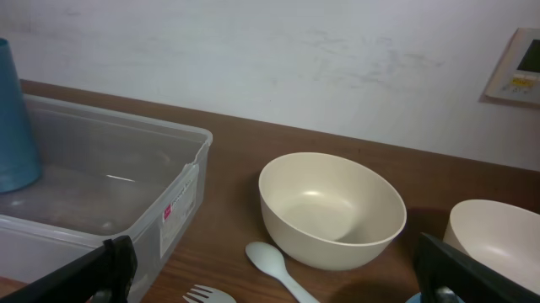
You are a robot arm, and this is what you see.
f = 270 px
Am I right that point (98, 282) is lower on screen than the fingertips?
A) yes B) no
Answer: A
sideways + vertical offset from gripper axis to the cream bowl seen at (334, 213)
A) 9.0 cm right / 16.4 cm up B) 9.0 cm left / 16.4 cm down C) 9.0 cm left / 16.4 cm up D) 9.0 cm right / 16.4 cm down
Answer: D
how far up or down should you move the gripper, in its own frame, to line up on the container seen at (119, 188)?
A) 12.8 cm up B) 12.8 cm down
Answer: B
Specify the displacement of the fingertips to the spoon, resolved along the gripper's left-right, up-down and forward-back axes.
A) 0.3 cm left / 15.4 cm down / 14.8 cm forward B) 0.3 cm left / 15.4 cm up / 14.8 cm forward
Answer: A
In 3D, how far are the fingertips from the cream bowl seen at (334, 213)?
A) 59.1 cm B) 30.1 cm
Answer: B
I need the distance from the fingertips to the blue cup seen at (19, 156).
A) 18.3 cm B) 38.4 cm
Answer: B
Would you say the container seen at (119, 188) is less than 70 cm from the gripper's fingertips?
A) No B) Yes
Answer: B
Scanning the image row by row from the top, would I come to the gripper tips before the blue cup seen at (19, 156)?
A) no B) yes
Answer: A
